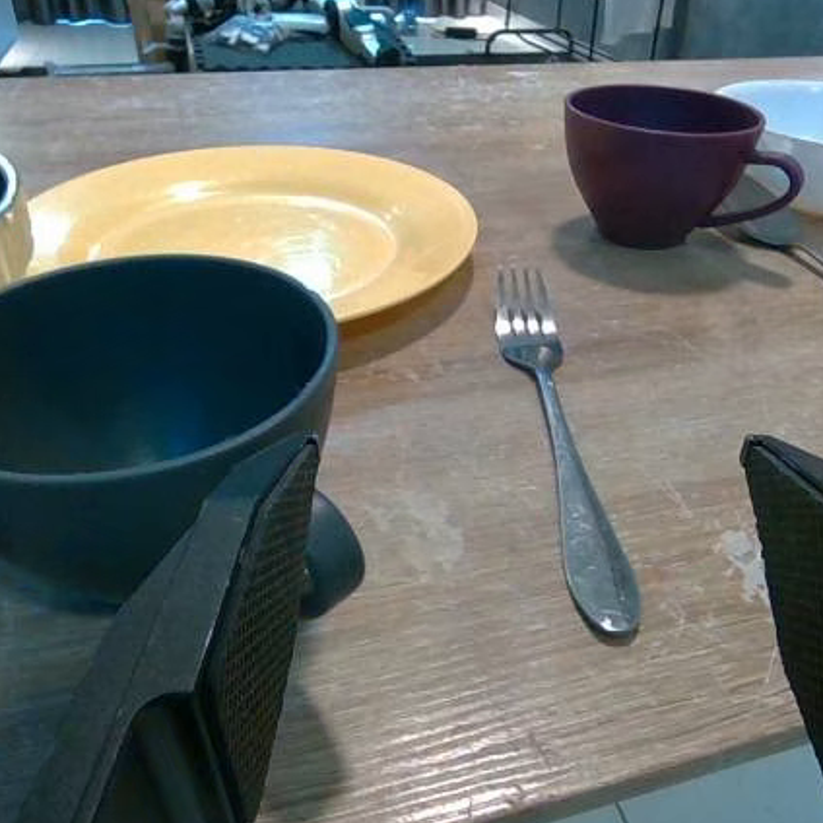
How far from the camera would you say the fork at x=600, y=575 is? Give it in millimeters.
220
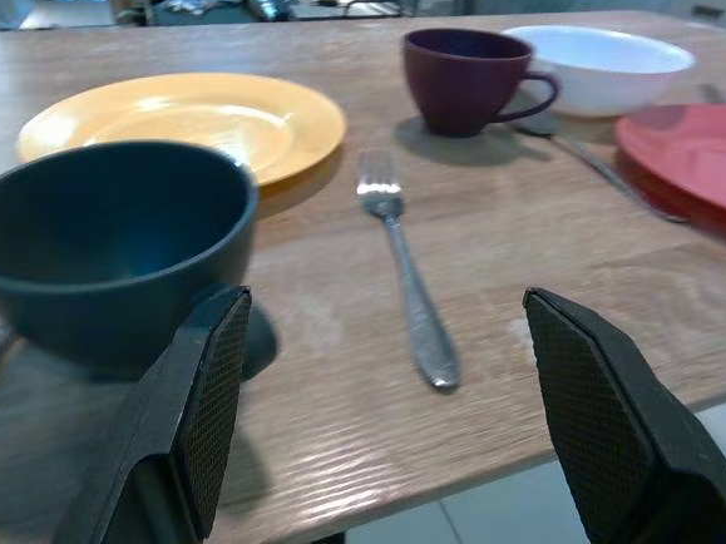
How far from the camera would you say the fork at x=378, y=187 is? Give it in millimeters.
330
